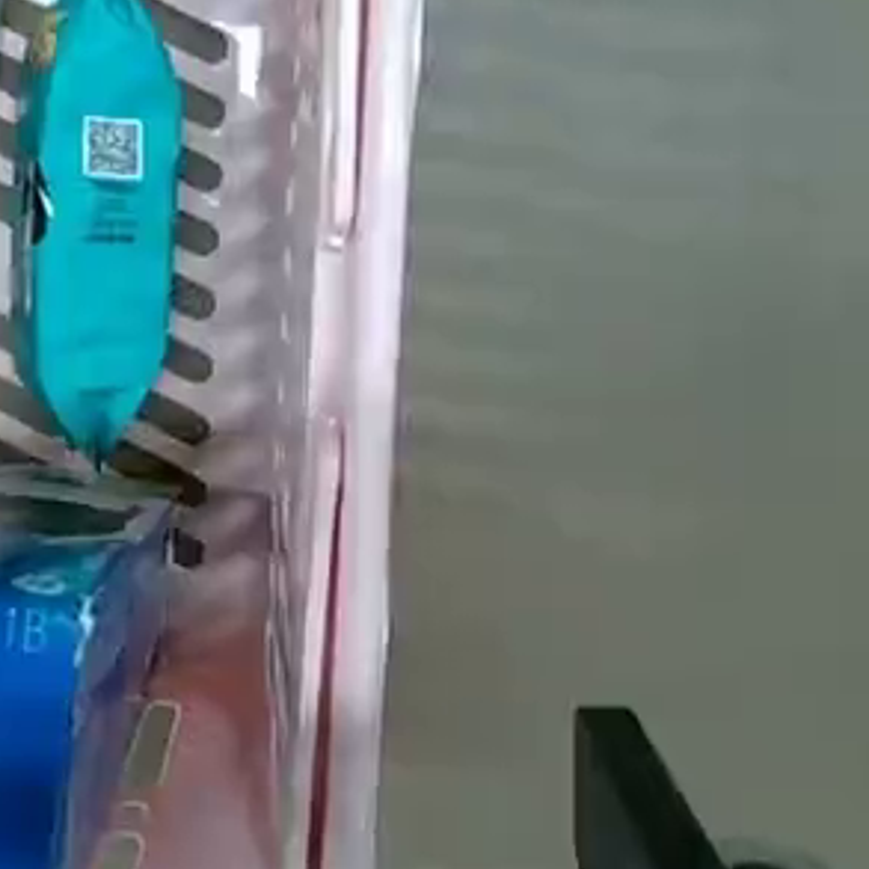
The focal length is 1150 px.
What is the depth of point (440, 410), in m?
0.332
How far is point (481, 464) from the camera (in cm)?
33.3
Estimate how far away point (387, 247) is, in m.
0.179
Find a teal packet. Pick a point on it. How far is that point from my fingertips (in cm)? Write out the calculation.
Where the fingertips would meet: pixel (247, 719), depth ≈ 15.6 cm
Teal packet: pixel (105, 90), depth ≈ 28.0 cm
Ahead = object depth − fingertip depth = 28.0 − 15.6 = 12.4 cm
Right of the fingertips ≈ -4.1 cm
Down from the fingertips ≈ -11.0 cm
Straight-line distance = √(ahead² + right² + down²) = √(12.4² + (-4.1)² + (-11.0)²) = 17.1 cm
